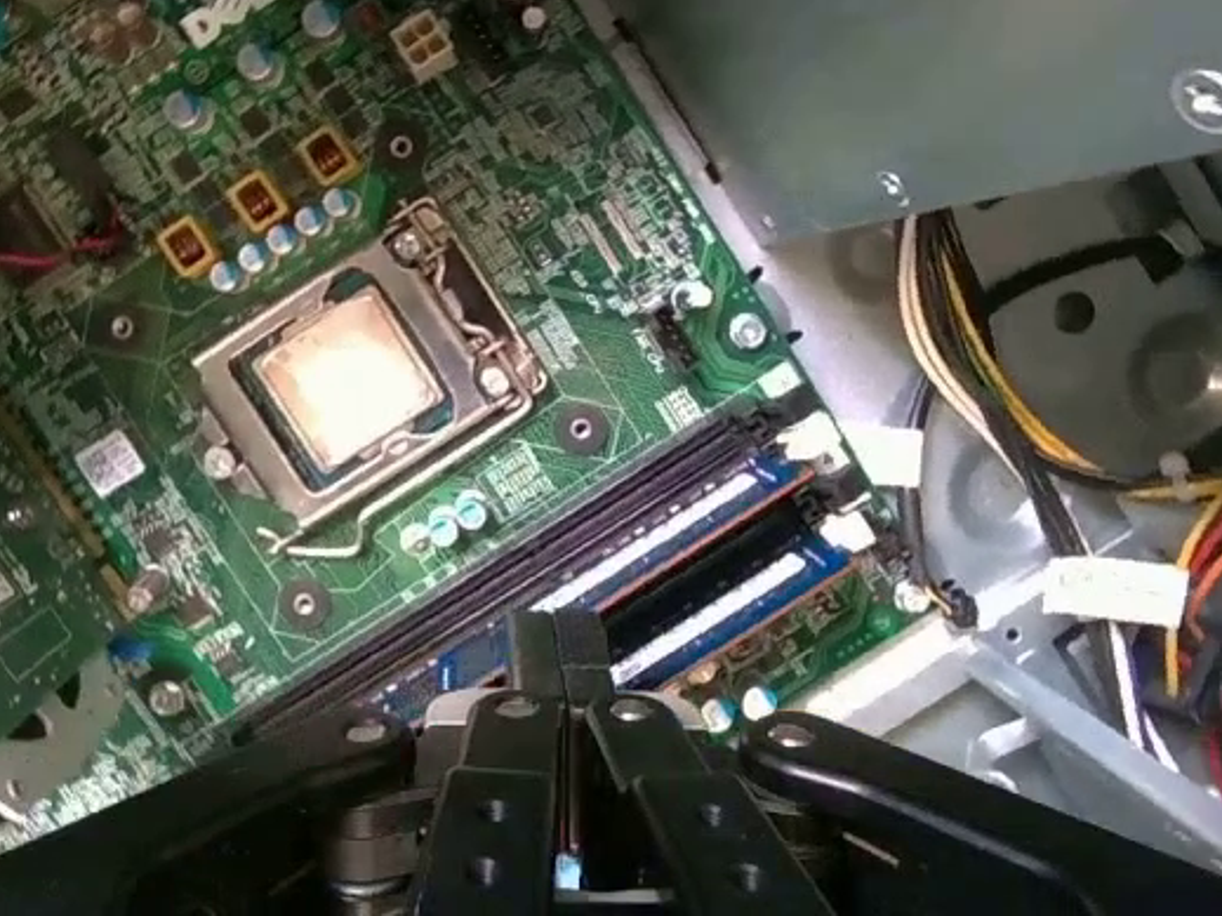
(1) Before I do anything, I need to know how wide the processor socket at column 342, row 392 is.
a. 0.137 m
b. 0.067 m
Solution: b. 0.067 m
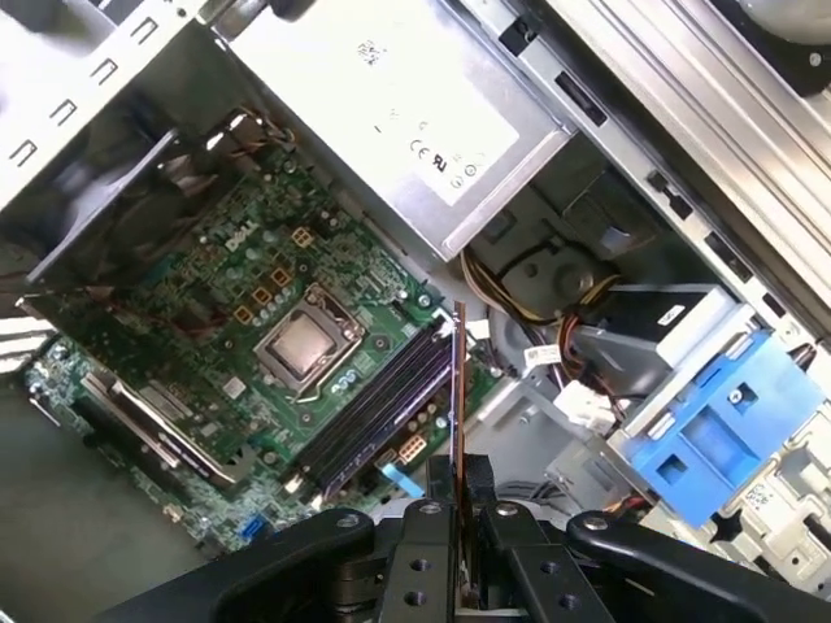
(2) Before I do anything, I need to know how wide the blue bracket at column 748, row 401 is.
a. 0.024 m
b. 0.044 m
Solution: b. 0.044 m
